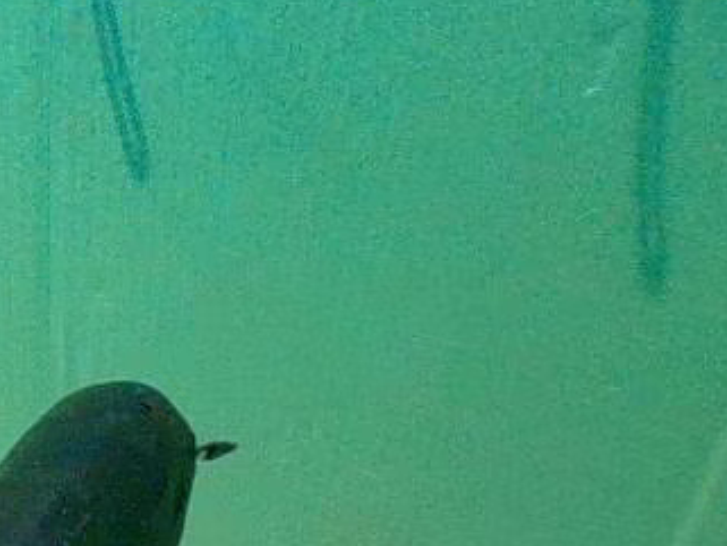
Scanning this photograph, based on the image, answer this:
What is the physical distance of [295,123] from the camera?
7.12 inches

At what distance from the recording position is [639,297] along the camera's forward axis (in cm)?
17.6

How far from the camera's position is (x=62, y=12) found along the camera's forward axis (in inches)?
7.30

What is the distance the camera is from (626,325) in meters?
0.178

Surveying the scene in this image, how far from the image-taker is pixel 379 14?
6.68 inches

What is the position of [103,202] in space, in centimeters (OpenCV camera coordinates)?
(-5.5, -1.4, 19.9)

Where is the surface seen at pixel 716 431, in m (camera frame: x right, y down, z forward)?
(0.072, 0.032, 0.181)

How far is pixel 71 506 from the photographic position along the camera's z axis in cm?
7.0

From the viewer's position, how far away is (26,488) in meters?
0.071

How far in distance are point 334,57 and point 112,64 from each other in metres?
0.045

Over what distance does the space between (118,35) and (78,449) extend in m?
0.124

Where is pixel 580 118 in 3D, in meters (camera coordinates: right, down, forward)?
(0.039, -0.028, 0.167)

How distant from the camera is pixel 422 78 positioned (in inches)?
6.76

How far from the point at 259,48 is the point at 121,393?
0.337 feet

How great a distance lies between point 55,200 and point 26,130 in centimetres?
1.5

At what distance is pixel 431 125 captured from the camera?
174 millimetres
